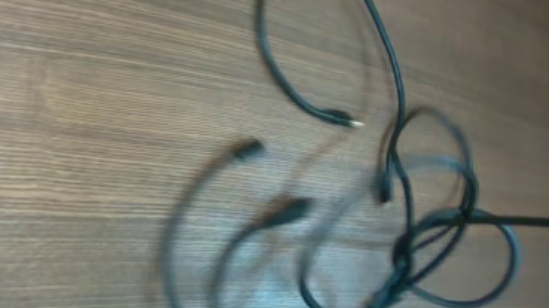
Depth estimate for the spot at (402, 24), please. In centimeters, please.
Maybe 50.8 cm.
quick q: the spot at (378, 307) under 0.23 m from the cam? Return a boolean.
false
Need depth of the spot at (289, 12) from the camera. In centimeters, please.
Close to 42.1 cm.
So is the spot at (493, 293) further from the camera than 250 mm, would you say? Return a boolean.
true
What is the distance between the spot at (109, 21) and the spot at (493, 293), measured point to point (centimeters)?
approx 50.2 cm
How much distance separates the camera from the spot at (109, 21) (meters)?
I'd say 0.323 m.
